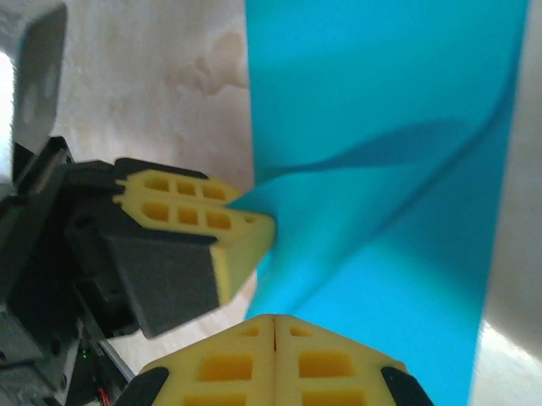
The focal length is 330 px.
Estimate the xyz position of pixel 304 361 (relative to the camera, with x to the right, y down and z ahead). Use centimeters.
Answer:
(0.7, 3.3, 7.0)

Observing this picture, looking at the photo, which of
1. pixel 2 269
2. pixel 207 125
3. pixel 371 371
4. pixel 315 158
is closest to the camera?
pixel 371 371

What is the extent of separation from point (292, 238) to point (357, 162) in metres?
0.044

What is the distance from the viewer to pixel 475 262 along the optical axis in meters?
0.095

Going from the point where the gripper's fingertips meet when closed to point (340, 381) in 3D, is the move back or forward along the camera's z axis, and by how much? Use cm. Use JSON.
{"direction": "back", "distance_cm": 3.3}

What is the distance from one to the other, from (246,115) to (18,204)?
0.314 feet

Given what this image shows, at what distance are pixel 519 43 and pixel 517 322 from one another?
0.073 m

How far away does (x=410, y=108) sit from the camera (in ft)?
0.333

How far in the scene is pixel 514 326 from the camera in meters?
0.091

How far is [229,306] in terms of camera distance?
0.628 ft

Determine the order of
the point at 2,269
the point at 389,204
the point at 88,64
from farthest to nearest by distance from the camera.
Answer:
the point at 88,64, the point at 389,204, the point at 2,269

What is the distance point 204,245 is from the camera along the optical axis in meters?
0.115

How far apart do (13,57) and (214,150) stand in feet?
0.349

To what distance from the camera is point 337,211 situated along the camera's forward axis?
0.125m

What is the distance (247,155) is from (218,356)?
0.343ft

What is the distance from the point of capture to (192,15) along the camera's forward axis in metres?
0.172

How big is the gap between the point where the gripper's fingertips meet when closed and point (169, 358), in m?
0.034

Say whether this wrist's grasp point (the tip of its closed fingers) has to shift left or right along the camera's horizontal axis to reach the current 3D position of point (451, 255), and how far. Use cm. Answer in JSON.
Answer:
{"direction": "right", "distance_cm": 5.3}

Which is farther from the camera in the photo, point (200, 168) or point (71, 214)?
point (200, 168)

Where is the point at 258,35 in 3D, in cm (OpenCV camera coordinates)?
(-0.5, -7.3, 14.1)

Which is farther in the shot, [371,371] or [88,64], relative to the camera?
[88,64]

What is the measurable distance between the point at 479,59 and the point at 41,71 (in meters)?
0.120

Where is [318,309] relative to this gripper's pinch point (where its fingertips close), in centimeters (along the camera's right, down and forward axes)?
(1.9, 0.8, 4.8)

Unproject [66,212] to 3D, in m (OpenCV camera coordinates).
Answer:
(-0.071, 0.002, 0.115)

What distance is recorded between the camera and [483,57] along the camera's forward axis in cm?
8.6

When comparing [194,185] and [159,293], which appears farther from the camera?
[194,185]

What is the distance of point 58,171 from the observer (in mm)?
126
